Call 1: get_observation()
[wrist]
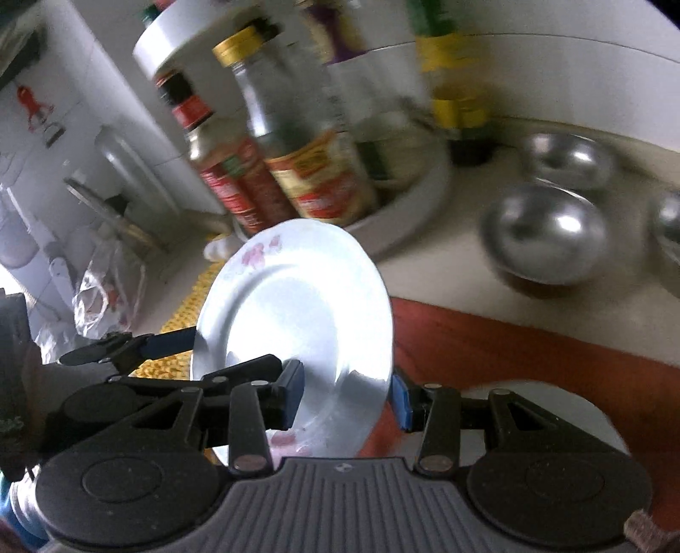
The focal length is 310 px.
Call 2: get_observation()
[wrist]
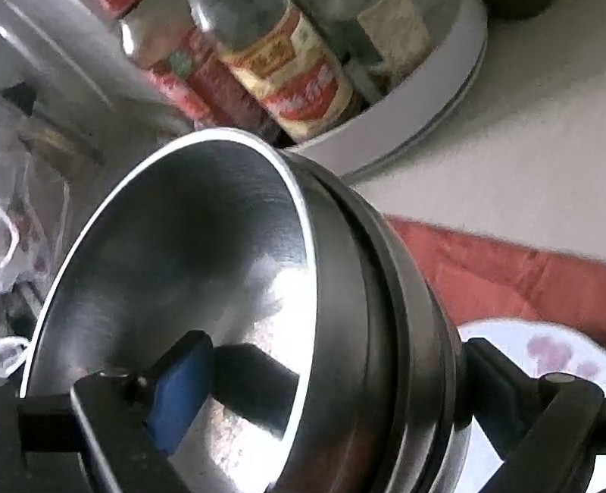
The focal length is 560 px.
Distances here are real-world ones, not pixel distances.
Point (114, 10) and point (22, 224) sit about 14.7 inches from each other.
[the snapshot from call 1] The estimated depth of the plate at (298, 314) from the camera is 6.2 inches.
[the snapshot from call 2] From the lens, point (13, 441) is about 2.7 inches away.
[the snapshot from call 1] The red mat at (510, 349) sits 8.5 inches from the camera.
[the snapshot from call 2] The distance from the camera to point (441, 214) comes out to 15.1 inches.
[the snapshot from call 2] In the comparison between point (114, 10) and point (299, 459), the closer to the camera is point (299, 459).
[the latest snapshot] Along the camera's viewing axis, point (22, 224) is 25.4 inches out.
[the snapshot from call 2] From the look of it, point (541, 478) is 2.5 inches from the camera.
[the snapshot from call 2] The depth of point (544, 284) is 12.0 inches.
